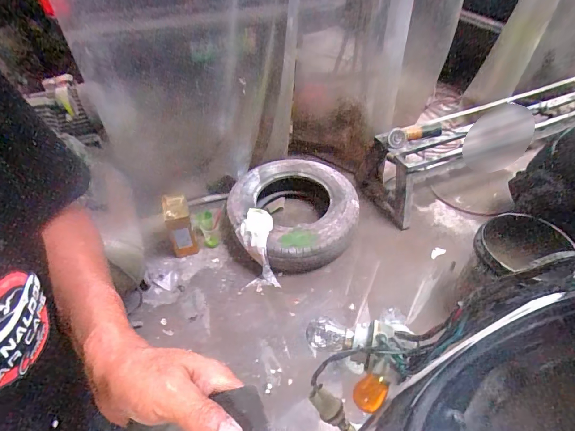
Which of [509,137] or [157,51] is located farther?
[509,137]

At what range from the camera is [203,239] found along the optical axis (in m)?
1.708

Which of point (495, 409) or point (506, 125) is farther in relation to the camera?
point (506, 125)

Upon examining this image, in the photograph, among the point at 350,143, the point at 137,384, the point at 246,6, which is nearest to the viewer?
the point at 137,384

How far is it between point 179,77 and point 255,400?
1.584m

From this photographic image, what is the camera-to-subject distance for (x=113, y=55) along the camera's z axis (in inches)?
52.47

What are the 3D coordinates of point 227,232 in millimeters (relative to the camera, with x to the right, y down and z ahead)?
(-283, 79, 1678)

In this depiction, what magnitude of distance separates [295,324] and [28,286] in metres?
1.263

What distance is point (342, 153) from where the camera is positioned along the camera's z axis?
224.5 cm

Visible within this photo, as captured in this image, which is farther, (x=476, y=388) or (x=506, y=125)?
(x=506, y=125)

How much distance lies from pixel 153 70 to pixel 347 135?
3.923ft

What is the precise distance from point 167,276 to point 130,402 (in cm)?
138.2

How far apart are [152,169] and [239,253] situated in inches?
24.27

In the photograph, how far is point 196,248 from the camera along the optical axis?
166.4cm

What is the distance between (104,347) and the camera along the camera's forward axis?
275 mm

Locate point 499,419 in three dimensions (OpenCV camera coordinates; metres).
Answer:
(0.107, 0.103, 0.180)

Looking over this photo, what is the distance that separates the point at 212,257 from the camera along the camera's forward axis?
5.435 ft

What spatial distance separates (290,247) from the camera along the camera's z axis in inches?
59.96

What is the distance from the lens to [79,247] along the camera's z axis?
0.352 m

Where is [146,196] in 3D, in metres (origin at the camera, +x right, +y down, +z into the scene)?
(-0.618, -0.085, 1.569)

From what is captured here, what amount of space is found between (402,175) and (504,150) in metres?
1.003

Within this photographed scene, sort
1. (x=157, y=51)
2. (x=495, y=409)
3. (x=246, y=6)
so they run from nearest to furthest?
(x=495, y=409), (x=157, y=51), (x=246, y=6)

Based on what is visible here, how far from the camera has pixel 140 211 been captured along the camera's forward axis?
159.5cm
